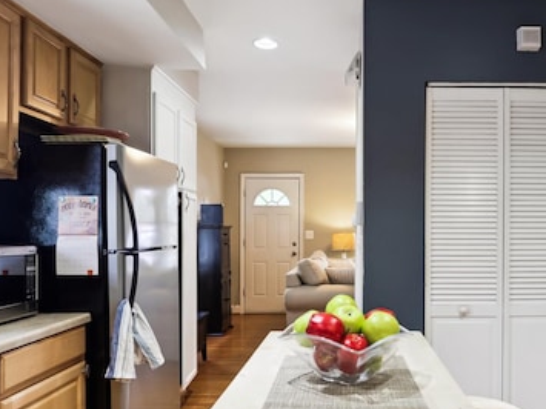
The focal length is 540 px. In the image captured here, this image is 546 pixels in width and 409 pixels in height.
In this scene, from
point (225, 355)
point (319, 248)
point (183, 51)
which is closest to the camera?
point (183, 51)

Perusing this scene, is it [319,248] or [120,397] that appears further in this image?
[319,248]

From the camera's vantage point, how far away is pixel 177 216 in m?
3.50

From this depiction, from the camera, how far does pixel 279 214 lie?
810cm

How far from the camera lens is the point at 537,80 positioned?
2.57 metres

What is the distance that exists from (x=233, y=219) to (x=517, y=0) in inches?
236

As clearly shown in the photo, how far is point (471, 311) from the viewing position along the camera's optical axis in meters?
2.56

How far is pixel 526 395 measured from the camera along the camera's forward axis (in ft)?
8.28

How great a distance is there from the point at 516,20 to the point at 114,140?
2034mm

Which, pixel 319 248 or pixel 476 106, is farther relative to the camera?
pixel 319 248

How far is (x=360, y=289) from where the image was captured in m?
2.72

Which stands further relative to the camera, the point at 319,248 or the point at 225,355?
the point at 319,248

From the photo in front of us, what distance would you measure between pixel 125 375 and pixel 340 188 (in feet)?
19.4

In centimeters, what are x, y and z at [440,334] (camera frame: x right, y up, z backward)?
(83, -65, -257)

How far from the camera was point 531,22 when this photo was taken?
8.49 feet

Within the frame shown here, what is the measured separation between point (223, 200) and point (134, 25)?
556 centimetres

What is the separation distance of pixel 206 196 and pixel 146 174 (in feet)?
14.8

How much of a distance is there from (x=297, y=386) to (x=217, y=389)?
317 cm

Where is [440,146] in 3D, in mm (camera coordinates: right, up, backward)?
(834, 287, -2600)

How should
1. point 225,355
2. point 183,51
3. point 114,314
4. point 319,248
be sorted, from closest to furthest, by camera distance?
point 114,314 → point 183,51 → point 225,355 → point 319,248

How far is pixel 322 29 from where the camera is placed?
3.26 m

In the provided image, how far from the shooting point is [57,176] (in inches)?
99.0

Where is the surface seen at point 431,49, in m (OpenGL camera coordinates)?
(0.79, 0.77, -2.61)
